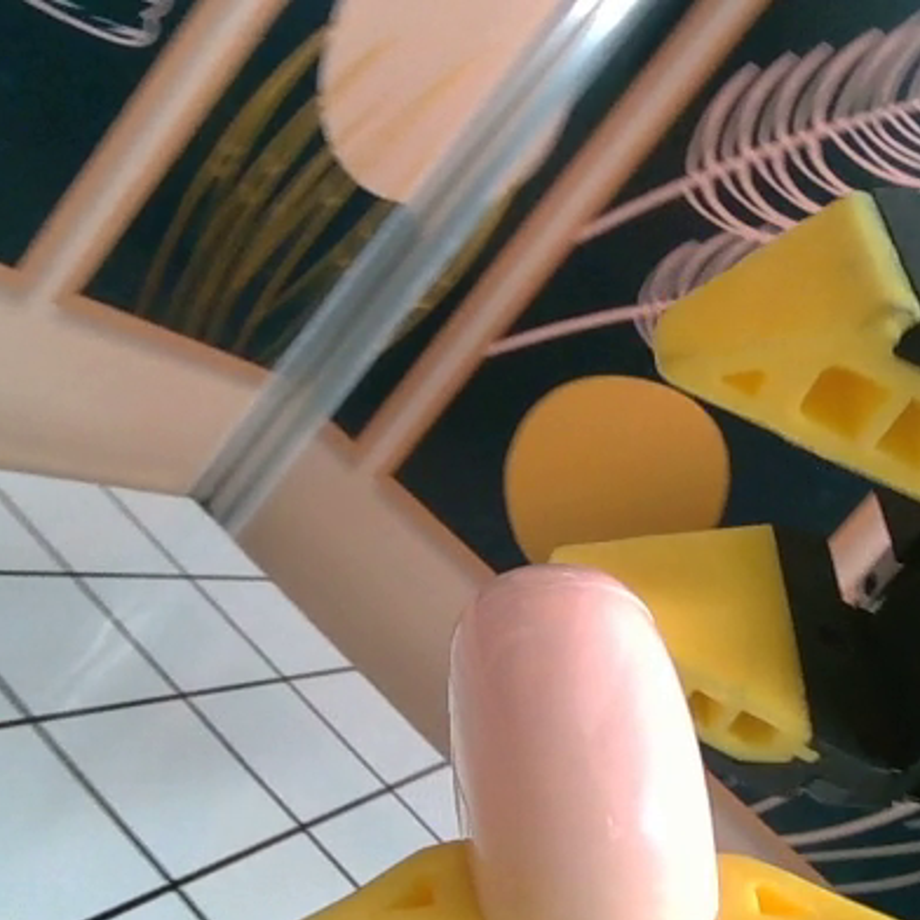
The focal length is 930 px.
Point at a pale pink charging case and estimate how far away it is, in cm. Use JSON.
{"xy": [569, 820], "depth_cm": 7.1}
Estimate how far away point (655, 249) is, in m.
0.72
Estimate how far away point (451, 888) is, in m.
0.08
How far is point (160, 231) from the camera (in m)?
0.58
